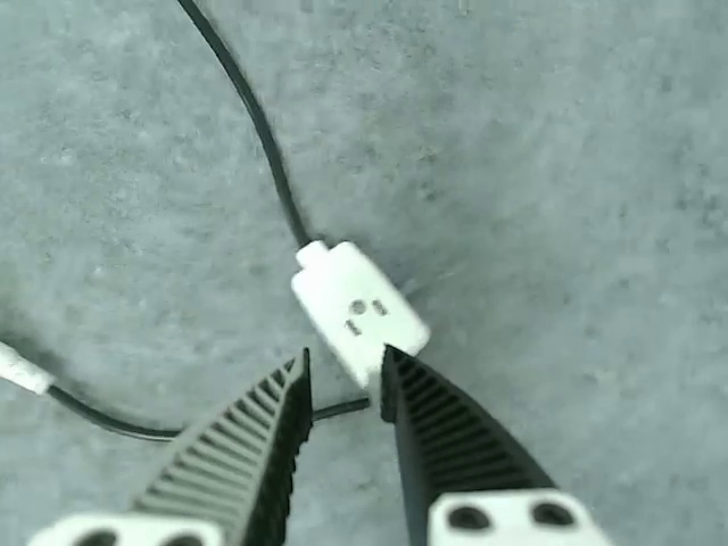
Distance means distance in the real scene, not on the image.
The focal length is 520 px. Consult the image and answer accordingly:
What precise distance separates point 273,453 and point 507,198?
0.388 feet

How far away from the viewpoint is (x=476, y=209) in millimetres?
176

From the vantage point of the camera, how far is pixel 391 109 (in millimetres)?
182

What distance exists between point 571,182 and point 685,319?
0.063 m

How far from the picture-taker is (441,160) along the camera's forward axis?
0.589ft

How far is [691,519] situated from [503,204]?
135mm

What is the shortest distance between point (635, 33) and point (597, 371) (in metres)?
0.113

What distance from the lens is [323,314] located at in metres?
0.170

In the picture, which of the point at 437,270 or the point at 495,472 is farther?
the point at 437,270

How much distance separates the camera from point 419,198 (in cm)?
18.3

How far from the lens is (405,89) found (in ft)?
0.596

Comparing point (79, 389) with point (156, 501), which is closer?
point (156, 501)

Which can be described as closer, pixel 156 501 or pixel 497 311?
pixel 156 501

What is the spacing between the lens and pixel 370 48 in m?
0.182

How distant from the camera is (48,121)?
0.605ft

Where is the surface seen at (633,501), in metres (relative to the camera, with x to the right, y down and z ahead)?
(0.099, 0.082, 0.184)

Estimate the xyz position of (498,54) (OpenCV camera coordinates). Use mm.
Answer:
(48, -70, 170)
